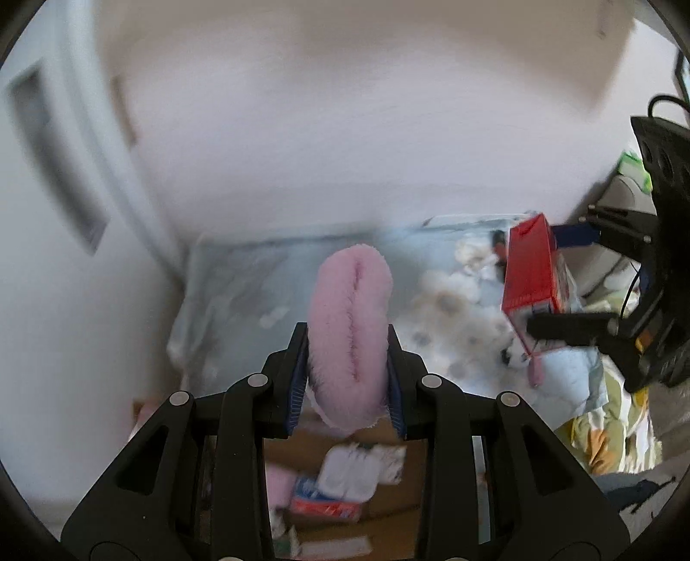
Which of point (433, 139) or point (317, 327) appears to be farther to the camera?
point (433, 139)

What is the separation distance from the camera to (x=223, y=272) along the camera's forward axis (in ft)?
1.062

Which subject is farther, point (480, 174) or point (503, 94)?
point (480, 174)

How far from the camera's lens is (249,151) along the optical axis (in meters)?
0.285

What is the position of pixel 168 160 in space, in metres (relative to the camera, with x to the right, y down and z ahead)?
(-0.216, -0.143, 0.252)

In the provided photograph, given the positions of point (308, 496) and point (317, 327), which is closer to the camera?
point (317, 327)

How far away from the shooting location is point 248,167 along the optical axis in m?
0.304

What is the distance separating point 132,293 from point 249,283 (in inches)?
6.39

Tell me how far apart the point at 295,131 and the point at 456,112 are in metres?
0.213

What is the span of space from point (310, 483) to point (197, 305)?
9.79 inches

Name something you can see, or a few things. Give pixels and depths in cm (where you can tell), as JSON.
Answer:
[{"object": "open cardboard box", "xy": [388, 509]}, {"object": "fluffy pink scrunchie", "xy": [348, 345], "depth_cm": 10.0}]

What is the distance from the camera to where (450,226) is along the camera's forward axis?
0.408 m

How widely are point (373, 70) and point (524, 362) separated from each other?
431mm

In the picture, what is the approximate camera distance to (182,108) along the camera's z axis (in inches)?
8.18

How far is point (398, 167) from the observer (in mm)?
356

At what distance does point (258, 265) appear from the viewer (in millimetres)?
334

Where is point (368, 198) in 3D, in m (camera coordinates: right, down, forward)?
(0.038, -0.117, 0.392)

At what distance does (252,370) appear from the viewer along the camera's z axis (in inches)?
10.65
